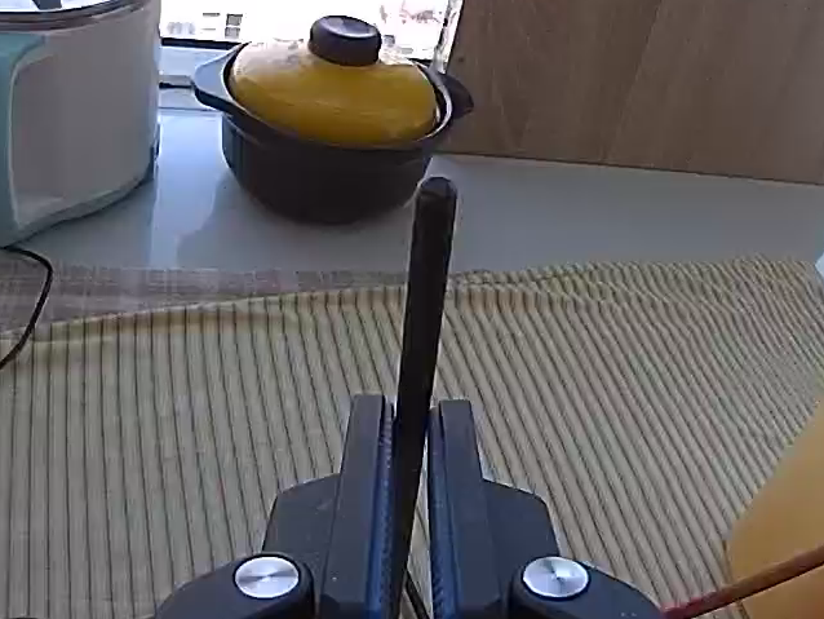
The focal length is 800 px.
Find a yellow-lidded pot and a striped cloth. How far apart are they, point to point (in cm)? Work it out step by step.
Yellow-lidded pot: pixel (326, 88), depth ≈ 51.2 cm
Striped cloth: pixel (642, 397), depth ≈ 47.2 cm
Offset in the image plane ≈ 27.9 cm
Depth offset = 51.2 - 47.2 = 4.0 cm
Total distance = sqrt(offset in the image plane^2 + depth offset^2) = sqrt(27.9^2 + 4.0^2) = 28.2 cm
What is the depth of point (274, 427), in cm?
39.6
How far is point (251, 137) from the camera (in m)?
0.50
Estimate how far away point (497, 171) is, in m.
0.66
